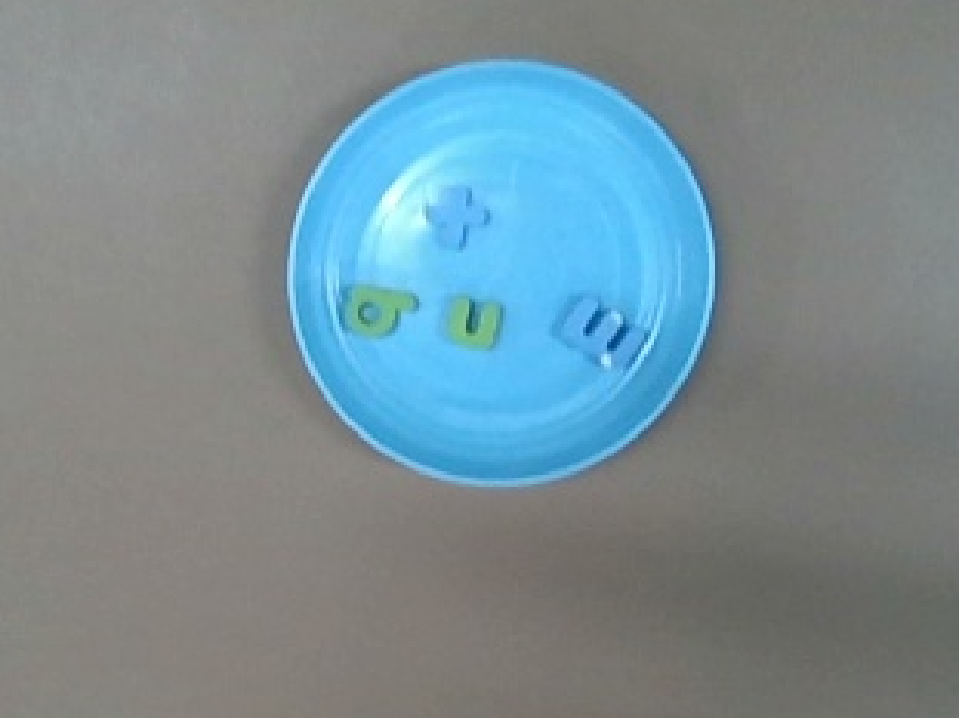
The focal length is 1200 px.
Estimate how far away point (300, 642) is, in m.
0.626
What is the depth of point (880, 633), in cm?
60.0
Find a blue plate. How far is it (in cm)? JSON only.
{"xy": [501, 269], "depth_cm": 58.2}
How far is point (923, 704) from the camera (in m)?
0.604
